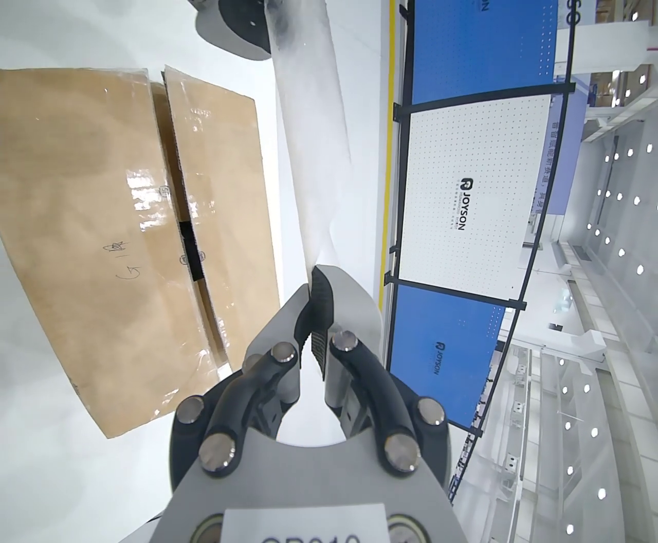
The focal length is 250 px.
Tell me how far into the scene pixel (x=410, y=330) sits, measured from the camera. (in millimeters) 2553
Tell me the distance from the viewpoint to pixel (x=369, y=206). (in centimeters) 200
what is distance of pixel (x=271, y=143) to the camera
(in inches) 20
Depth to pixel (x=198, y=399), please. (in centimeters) 7
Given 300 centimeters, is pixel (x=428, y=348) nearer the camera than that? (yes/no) yes
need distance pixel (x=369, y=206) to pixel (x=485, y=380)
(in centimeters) 186
